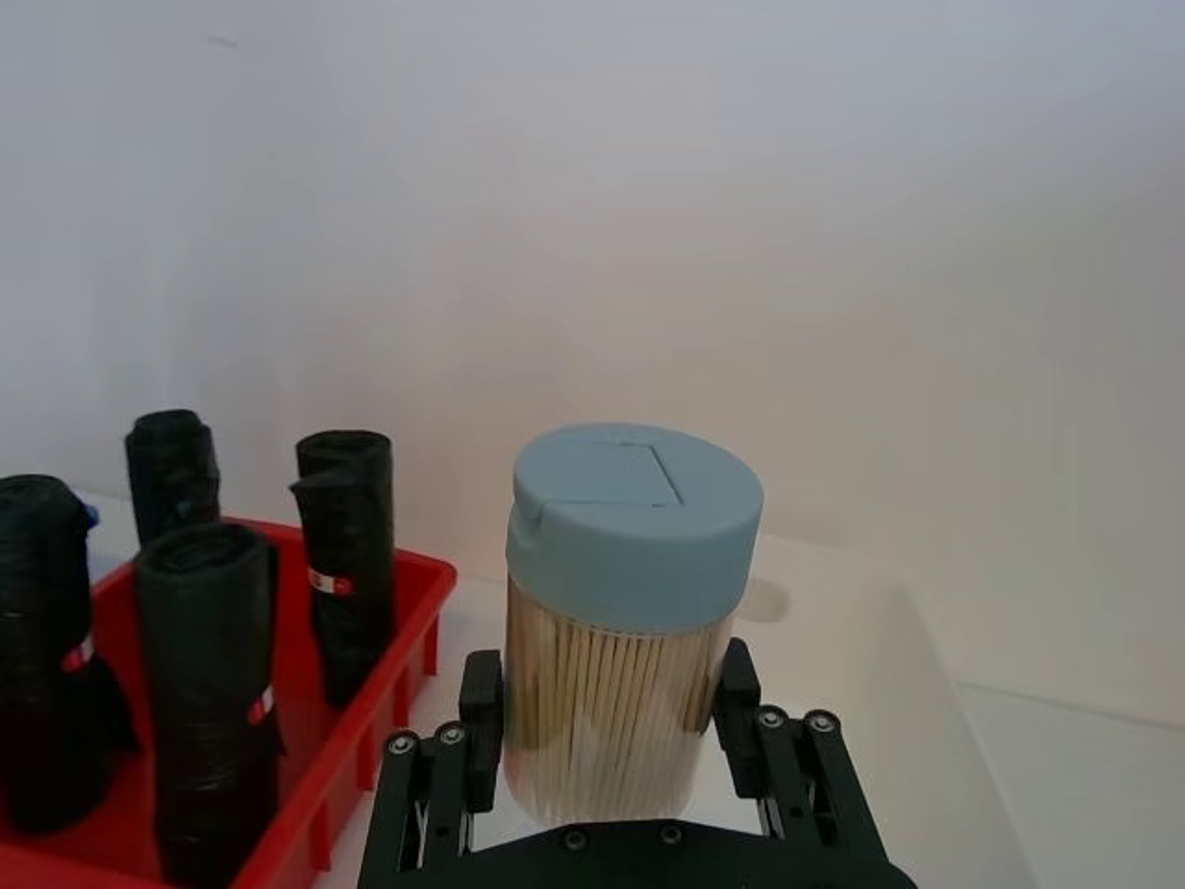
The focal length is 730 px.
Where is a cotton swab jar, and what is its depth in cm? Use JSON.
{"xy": [632, 536], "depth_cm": 11.2}
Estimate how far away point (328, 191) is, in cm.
47.4
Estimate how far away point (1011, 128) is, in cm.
38.4
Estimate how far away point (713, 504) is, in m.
0.124
